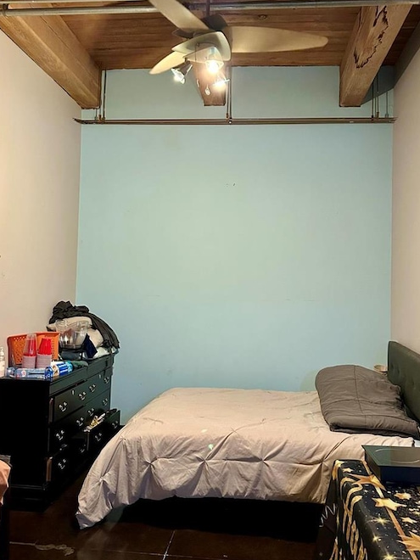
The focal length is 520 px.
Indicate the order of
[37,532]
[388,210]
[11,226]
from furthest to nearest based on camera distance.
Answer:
[388,210]
[11,226]
[37,532]

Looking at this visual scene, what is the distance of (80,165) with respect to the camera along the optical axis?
195 inches

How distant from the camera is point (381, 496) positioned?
1877mm

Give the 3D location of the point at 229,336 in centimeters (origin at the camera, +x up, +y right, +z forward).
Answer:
(-51, 18, 481)

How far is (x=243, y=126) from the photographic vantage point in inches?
189

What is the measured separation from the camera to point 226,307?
481 centimetres

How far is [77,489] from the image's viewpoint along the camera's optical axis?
3.67 m

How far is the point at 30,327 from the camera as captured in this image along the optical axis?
13.3 feet

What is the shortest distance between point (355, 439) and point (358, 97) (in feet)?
9.53

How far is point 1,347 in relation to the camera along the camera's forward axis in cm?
357

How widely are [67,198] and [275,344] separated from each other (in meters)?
2.29

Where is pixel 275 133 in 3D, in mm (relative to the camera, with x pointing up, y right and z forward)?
(1353, 603, 4766)

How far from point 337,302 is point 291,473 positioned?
2.02 meters

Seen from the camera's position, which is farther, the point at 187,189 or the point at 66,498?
the point at 187,189

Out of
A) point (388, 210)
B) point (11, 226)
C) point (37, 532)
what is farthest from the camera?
point (388, 210)

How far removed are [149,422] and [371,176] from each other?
293cm

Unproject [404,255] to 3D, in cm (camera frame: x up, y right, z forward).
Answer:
(20, 156, 419)

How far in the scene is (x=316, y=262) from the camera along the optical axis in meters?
4.74

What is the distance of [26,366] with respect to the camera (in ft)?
11.5

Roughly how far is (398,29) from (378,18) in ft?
0.50

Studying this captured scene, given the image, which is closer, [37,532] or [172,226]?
[37,532]

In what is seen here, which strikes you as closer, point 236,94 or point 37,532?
point 37,532

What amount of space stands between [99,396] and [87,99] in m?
2.67
